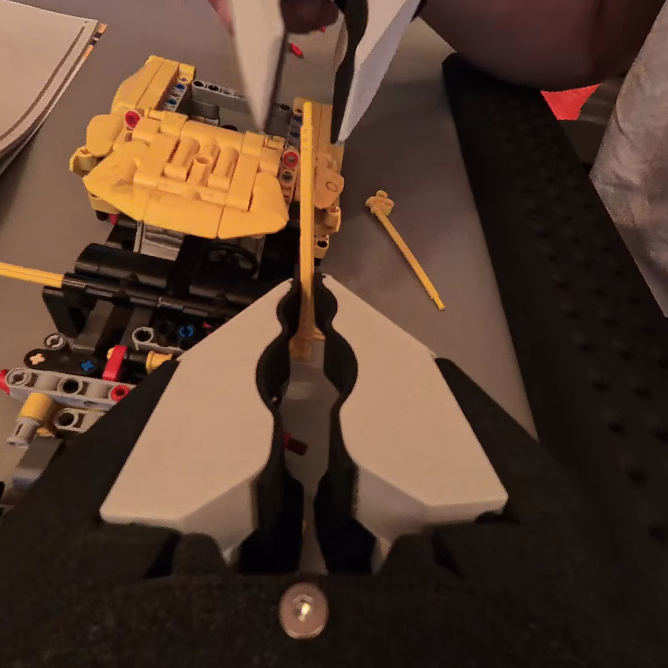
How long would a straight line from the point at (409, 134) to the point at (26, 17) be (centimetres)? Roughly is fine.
30 centimeters
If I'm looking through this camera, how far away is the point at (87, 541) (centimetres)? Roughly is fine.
6 centimeters
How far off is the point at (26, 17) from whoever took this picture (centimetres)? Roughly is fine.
29 centimeters
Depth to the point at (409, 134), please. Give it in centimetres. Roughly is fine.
34 centimeters
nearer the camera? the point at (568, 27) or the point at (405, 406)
the point at (405, 406)
